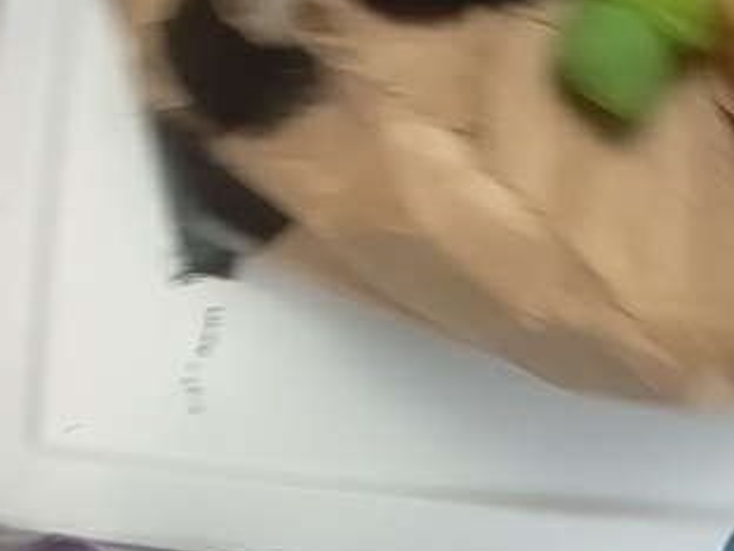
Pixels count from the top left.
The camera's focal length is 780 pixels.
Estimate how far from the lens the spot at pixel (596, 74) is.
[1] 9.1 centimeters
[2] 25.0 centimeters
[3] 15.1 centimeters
2
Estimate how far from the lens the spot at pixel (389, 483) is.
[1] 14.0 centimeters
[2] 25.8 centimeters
2
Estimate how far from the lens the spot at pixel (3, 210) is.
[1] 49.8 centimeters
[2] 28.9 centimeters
2
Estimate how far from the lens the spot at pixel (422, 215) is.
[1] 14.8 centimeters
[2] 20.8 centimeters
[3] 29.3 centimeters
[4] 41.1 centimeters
1
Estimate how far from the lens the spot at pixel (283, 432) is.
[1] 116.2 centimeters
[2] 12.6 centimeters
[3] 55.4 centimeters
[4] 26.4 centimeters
4
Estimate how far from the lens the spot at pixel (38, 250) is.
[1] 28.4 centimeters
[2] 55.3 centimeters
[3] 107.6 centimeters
1
